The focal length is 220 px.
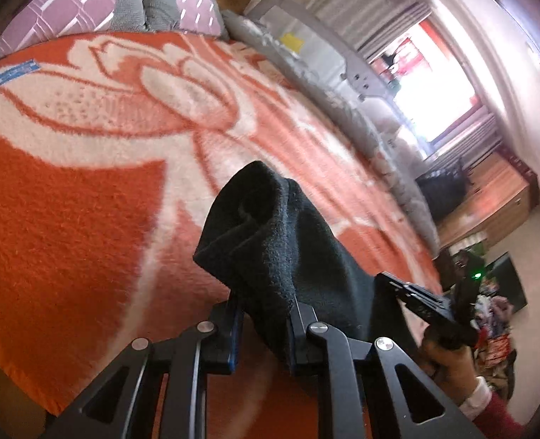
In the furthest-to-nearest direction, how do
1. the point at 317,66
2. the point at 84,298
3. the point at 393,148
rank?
the point at 393,148 > the point at 317,66 > the point at 84,298

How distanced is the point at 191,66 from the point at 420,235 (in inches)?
55.57

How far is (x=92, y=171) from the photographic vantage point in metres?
0.152

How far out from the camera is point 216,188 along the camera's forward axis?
0.830ft

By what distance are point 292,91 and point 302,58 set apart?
0.813 metres

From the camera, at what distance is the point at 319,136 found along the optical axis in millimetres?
681

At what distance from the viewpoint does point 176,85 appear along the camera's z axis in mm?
328

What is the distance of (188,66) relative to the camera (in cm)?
40.2

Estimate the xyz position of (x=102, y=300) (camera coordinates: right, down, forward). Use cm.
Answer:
(-11.4, 5.4, 10.8)

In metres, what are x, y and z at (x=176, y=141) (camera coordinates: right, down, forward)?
(-0.119, -0.101, 0.250)

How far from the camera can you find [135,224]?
0.158 meters

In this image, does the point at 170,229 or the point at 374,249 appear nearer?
the point at 170,229

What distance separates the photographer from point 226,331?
7.4 centimetres

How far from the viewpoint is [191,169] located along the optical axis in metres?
0.242

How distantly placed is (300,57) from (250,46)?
0.691 m

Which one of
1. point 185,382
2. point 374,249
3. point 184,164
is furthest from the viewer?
point 374,249

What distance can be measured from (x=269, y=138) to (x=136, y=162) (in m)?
0.286

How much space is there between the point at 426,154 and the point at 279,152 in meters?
1.838

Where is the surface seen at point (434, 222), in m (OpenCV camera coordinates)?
(1.997, 0.008, 2.105)

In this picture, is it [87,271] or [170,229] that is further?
[170,229]

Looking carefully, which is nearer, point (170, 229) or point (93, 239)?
point (93, 239)

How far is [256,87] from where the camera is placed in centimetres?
58.3

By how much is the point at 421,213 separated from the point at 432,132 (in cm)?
190.3
